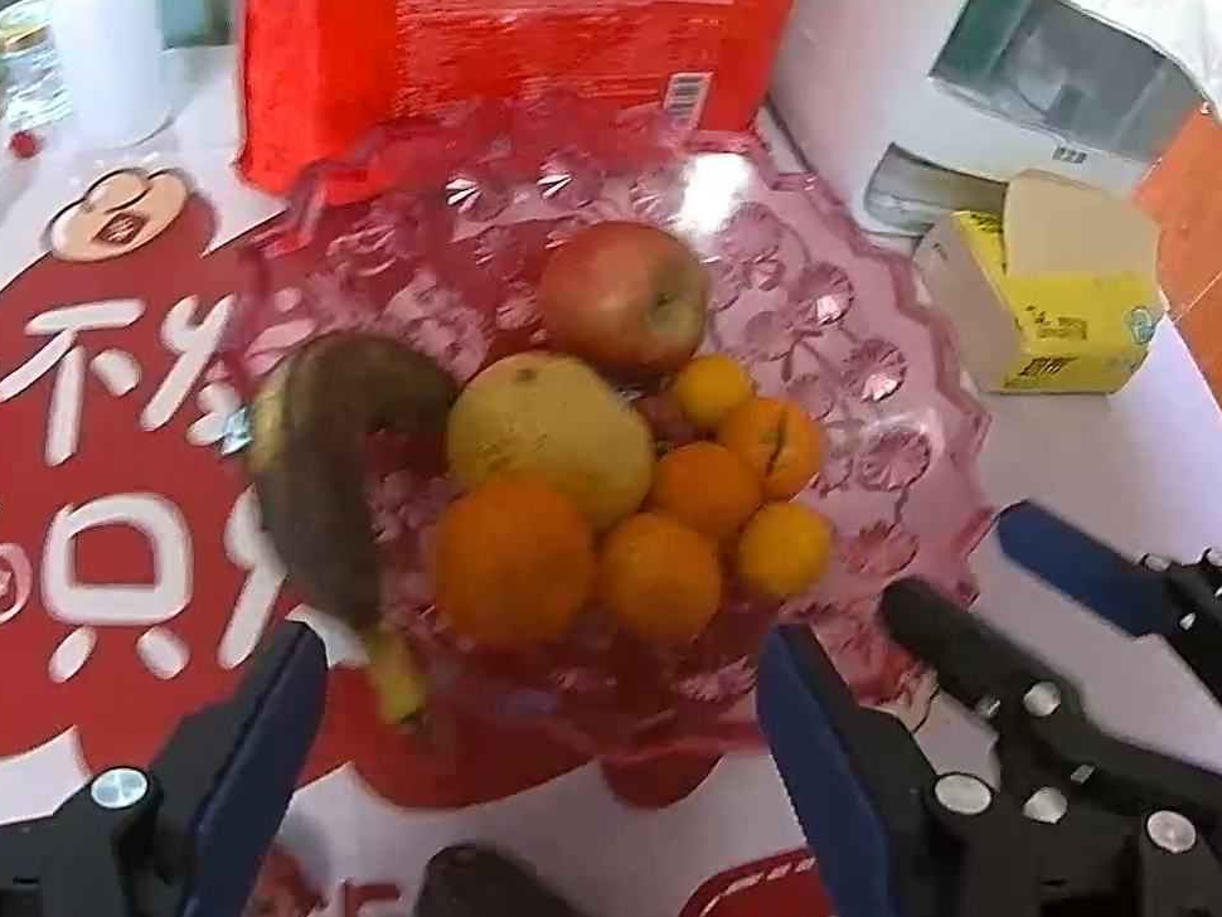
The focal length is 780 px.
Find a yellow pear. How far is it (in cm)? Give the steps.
Position in the image: (549, 437)
Edge pixels: (456, 400), (653, 469)
Apparent size = sqrt((653 - 456)^2 + (469 - 400)^2) = 209 px
True size ≈ 6.3 cm
Distance from the camera = focal length * true size / apparent size = 780 * 6.3 / 209 = 23.5 cm
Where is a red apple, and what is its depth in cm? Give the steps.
Position in the image: (621, 295)
Edge pixels: (548, 259), (705, 337)
Apparent size = sqrt((705 - 548)^2 + (337 - 259)^2) = 175 px
True size ≈ 6.7 cm
Distance from the camera = focal length * true size / apparent size = 780 * 6.7 / 175 = 29.9 cm
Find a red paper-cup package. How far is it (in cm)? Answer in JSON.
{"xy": [523, 28], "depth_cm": 30.2}
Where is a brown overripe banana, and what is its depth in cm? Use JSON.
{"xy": [334, 469], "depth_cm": 17.8}
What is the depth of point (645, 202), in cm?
33.6
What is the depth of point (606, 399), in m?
0.23
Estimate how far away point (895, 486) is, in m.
0.27
